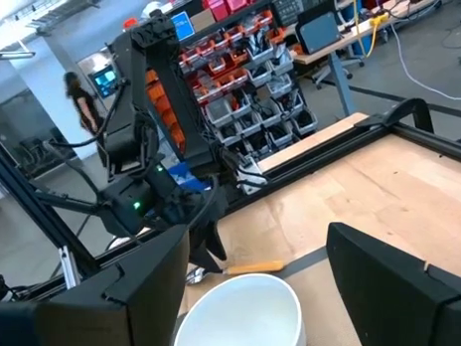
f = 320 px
the depth at the white bowl at pixel (242, 323)? Report lengths in centimeters. Round it.
The depth of the white bowl at pixel (242, 323) is 41 cm.
